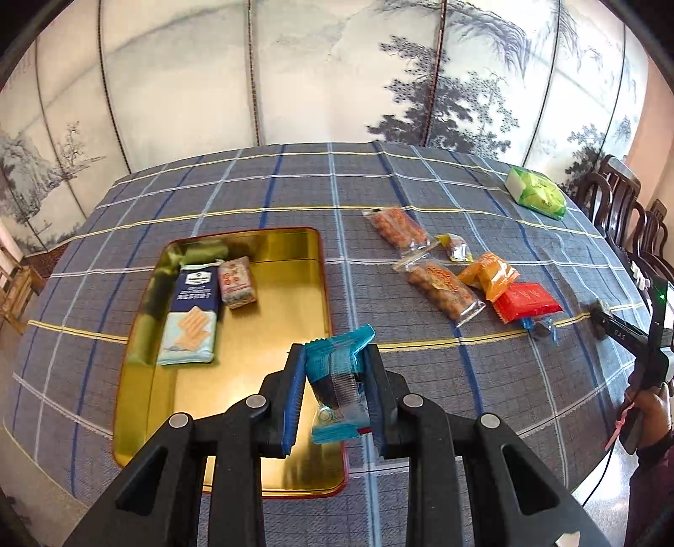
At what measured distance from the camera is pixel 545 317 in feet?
0.819

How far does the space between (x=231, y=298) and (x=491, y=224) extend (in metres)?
0.396

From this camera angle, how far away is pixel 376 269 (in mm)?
293

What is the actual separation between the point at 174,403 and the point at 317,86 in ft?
2.435

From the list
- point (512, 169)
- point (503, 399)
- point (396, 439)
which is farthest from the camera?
point (512, 169)

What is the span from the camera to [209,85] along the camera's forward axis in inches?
19.34

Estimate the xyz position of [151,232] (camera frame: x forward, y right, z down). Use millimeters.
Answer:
(337, -297, -88)

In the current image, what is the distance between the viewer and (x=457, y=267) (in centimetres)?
30.2

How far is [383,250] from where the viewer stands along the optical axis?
314 millimetres

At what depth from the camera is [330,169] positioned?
452 mm

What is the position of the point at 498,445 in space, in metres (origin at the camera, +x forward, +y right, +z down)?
(0.050, 0.044, 0.044)

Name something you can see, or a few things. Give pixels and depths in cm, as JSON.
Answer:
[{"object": "blue-wrapped candy", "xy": [337, 378], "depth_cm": 10.6}]

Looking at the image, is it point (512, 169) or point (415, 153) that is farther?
point (415, 153)

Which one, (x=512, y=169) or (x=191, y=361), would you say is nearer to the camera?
(x=191, y=361)

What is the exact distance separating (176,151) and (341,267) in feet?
2.422

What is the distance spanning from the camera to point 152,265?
29.0 cm

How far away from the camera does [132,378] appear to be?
163 mm

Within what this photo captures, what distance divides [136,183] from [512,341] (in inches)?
31.29
